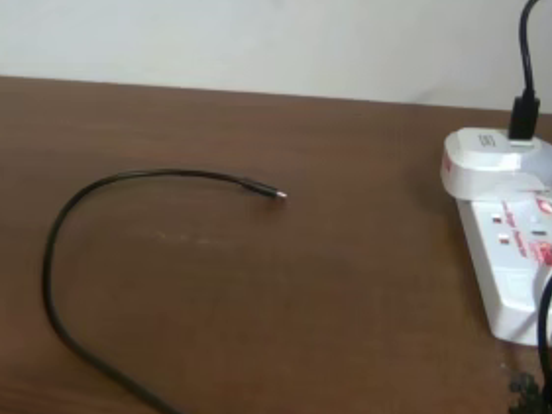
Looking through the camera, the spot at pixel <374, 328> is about 14.5 in away.
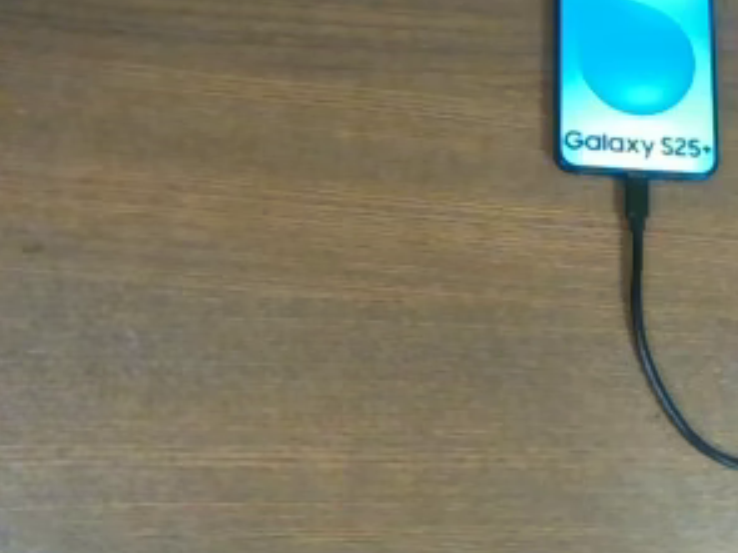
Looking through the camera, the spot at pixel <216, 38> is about 14.8 in away.
